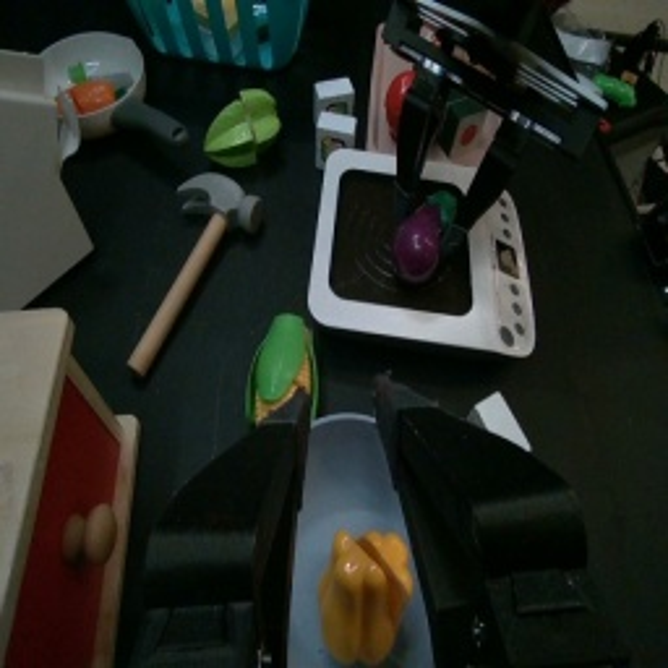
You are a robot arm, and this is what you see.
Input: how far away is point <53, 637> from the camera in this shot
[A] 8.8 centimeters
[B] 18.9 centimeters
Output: B
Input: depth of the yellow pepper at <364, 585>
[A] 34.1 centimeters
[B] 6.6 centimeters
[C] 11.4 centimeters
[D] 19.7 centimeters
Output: D
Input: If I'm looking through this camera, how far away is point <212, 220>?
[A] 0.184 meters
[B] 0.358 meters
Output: B
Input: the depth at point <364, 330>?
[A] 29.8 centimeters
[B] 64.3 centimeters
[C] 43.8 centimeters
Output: A
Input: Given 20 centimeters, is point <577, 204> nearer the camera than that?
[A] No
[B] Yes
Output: A
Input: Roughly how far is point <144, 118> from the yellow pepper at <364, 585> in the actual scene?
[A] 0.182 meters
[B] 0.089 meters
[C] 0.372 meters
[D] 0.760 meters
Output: C
